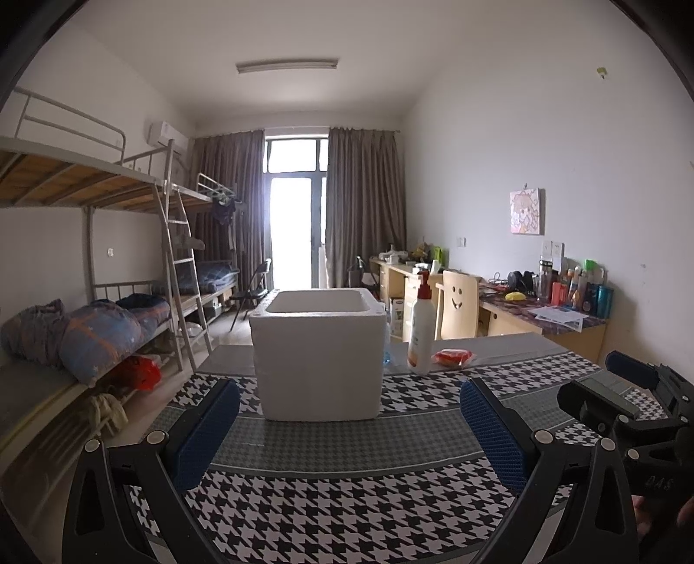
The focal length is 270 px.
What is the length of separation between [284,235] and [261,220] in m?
0.44

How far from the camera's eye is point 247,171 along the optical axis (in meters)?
3.36

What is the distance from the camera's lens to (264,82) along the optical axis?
2.36 m

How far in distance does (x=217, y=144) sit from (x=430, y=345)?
425.1cm

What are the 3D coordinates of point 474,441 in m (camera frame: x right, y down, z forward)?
(0.168, 0.187, 0.294)

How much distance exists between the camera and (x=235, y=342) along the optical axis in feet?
8.22

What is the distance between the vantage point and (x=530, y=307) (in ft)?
3.22

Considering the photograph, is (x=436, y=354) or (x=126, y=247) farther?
(x=126, y=247)

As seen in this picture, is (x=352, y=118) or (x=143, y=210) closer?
(x=143, y=210)

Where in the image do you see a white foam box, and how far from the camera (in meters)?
(320, 352), 0.324 meters

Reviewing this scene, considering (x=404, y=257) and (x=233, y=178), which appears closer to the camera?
(x=404, y=257)

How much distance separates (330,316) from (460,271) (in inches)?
90.36

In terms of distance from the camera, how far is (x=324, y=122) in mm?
3339

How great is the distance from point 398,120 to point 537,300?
3664 millimetres

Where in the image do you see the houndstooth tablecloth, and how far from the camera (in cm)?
[347, 512], 20.2 cm

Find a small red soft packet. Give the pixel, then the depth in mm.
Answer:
(452, 358), 515 mm

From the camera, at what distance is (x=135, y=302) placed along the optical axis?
147.4 centimetres

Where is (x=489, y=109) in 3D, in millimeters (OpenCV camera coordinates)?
(1101, -1513, 1478)

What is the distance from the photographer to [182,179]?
313.4 cm

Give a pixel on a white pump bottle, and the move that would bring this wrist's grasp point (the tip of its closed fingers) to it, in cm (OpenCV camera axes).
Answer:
[421,332], offset (13.4, 2.2, 34.9)

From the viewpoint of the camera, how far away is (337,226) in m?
3.73
